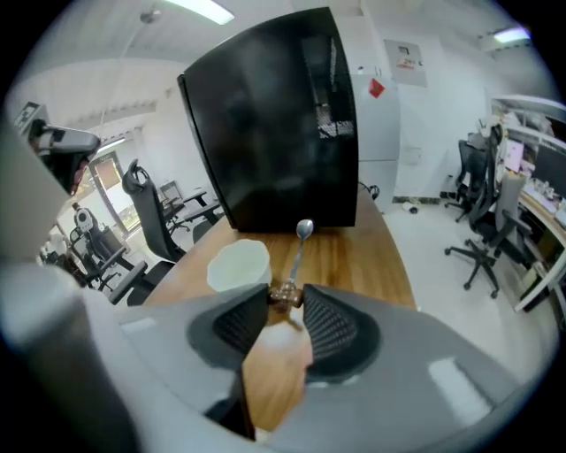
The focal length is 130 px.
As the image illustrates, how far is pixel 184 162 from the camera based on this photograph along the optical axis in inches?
98.73

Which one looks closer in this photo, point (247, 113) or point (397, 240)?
point (247, 113)

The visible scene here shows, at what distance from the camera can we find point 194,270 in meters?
0.314

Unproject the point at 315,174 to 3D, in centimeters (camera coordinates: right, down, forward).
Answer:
(6.1, -9.6, 25.7)

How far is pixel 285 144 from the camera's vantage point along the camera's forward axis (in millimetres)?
235

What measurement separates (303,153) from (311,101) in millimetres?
95

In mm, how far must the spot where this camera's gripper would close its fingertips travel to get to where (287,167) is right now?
228

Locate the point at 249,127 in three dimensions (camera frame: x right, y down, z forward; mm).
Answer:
(-70, -189, 229)

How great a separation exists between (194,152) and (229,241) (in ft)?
9.840

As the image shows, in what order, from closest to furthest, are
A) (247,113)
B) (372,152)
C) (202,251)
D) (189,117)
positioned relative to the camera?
(247,113) → (189,117) → (202,251) → (372,152)

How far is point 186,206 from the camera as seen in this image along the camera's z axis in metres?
2.542

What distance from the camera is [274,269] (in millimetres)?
275

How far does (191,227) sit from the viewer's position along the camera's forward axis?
231.0cm

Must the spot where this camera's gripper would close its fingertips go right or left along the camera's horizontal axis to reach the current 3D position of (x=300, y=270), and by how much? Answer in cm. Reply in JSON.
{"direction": "right", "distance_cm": 3.8}

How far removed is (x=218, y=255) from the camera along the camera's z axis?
222mm

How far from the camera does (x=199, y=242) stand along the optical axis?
42.0 cm

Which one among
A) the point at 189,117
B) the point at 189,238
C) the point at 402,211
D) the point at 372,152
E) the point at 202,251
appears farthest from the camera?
the point at 189,238

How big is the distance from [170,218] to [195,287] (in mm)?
2425

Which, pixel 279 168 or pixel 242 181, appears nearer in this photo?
pixel 279 168

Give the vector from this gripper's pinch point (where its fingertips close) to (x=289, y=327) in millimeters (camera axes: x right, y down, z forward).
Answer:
(14, 109, 67)

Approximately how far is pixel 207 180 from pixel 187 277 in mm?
2944

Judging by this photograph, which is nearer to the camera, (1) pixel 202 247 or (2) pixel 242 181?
(2) pixel 242 181

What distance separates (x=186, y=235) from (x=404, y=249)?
3.175 m

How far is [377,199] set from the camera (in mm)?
1384

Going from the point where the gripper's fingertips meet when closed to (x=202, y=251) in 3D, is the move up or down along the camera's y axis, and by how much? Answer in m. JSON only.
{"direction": "down", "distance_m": 0.040}

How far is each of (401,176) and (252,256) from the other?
2.077 m

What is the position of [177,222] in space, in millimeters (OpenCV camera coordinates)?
(-2101, 4, 2183)
